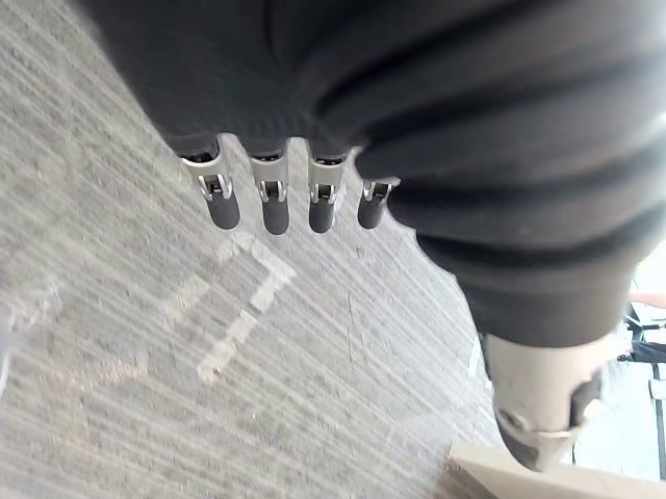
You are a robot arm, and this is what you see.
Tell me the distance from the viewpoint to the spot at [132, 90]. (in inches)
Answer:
Approx. 3.2 inches
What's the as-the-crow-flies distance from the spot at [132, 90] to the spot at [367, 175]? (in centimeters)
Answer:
Approx. 6.6 centimeters
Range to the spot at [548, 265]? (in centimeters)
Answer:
Approx. 5.4 centimeters
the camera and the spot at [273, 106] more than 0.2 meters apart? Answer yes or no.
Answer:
No
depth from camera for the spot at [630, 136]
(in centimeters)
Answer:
Approx. 4.2 centimeters
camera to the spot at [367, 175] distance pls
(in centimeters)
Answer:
Approx. 6.7 centimeters
